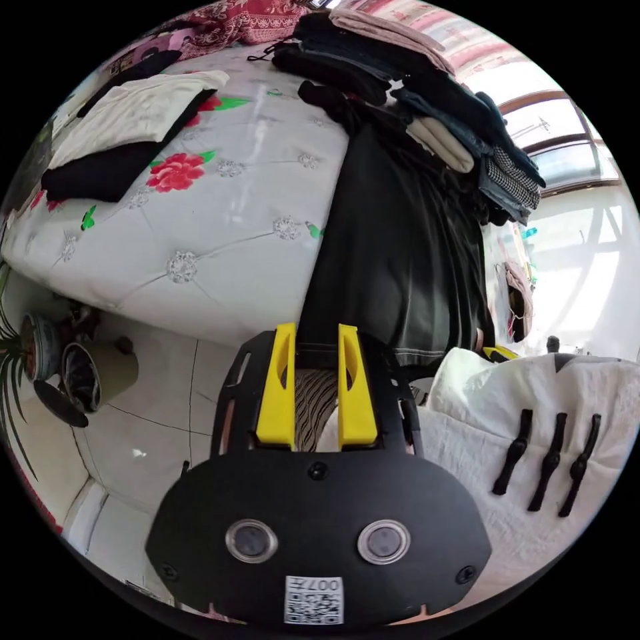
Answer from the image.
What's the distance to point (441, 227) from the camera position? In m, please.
0.322m
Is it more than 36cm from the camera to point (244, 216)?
nope
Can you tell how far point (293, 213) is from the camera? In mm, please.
204mm
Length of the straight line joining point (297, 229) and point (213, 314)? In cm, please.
13.4cm
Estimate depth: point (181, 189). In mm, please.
145mm
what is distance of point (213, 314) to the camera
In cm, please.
17.3cm
